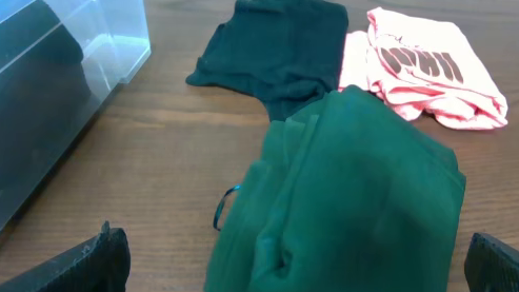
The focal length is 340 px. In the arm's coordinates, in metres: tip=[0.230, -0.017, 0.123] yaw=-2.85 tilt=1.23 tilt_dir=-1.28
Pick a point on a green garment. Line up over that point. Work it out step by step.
Green garment: at (332, 255)
Spot straight below the gripper: below the image
Gap right in the image ≈ 0.017 m
Gap up in the image ≈ 0.037 m
Image right, in the arm's axes = (cos(yaw), sin(yaw)) = (cos(-2.85), sin(-2.85)) = (-0.958, -0.287)
Image up, in the arm's axes = (-sin(yaw), cos(yaw)) = (0.287, -0.958)
Move = gap right × image right + gap up × image up = 0.017 × (-0.958, -0.287) + 0.037 × (0.287, -0.958) = (-0.006, -0.040) m
Target = tip + move = (0.230, -0.017) + (-0.006, -0.040) = (0.224, -0.057) m
Length of the move = √((-0.006)² + (-0.040)²) = 0.040 m
Already lined up (within 0.02 m)? 0.040 ≥ 0.02, so no
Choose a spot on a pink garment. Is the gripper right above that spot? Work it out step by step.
Pink garment: at (411, 61)
Spot straight below the gripper: below the image
Gap right in the image ≈ 0.105 m
Gap up in the image ≈ 0.237 m
Image right, in the arm's axes = (cos(yaw), sin(yaw)) = (cos(-2.85), sin(-2.85)) = (-0.958, -0.287)
Image up, in the arm's axes = (-sin(yaw), cos(yaw)) = (0.287, -0.958)
Move = gap right × image right + gap up × image up = 0.105 × (-0.958, -0.287) + 0.237 × (0.287, -0.958) = (-0.033, -0.257) m
Target = tip + move = (0.230, -0.017) + (-0.033, -0.257) = (0.197, -0.274) m
Length of the move = √((-0.033)² + (-0.257)²) = 0.259 m
Lined up (within 0.02 m)? 0.259 ≥ 0.02, so no
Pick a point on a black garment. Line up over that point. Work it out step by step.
Black garment: at (271, 57)
Spot straight below the gripper: below the image
Gap right in the image ≈ -0.030 m
Gap up in the image ≈ 0.274 m
Image right, in the arm's axes = (cos(yaw), sin(yaw)) = (cos(-2.85), sin(-2.85)) = (-0.958, -0.287)
Image up, in the arm's axes = (-sin(yaw), cos(yaw)) = (0.287, -0.958)
Move = gap right × image right + gap up × image up = -0.030 × (-0.958, -0.287) + 0.274 × (0.287, -0.958) = (0.107, -0.254) m
Target = tip + move = (0.230, -0.017) + (0.107, -0.254) = (0.337, -0.271) m
Length of the move = √(0.107² + (-0.254)²) = 0.276 m
Already lined up (within 0.02 m)? 0.276 ≥ 0.02, so no
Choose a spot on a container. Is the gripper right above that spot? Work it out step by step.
Container: at (58, 41)
Spot straight below the gripper: below the image
Gap right in the image ≈ -0.176 m
Gap up in the image ≈ 0.177 m
Image right, in the arm's axes = (cos(yaw), sin(yaw)) = (cos(-2.85), sin(-2.85)) = (-0.958, -0.287)
Image up, in the arm's axes = (-sin(yaw), cos(yaw)) = (0.287, -0.958)
Move = gap right × image right + gap up × image up = -0.176 × (-0.958, -0.287) + 0.177 × (0.287, -0.958) = (0.219, -0.119) m
Target = tip + move = (0.230, -0.017) + (0.219, -0.119) = (0.449, -0.136) m
Length of the move = √(0.219² + (-0.119)²) = 0.249 m
Lined up (within 0.02 m)? 0.249 ≥ 0.02, so no
